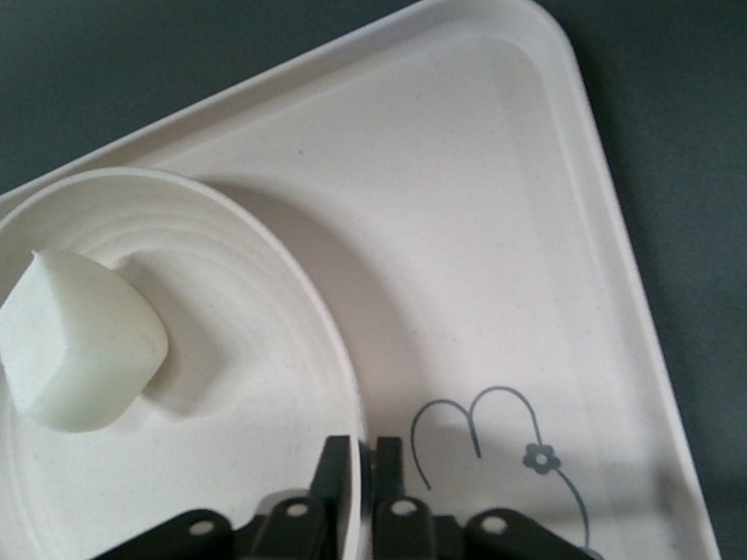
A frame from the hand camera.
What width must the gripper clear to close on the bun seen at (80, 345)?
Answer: Approx. 5.2cm
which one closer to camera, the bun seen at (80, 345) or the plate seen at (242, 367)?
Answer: The bun
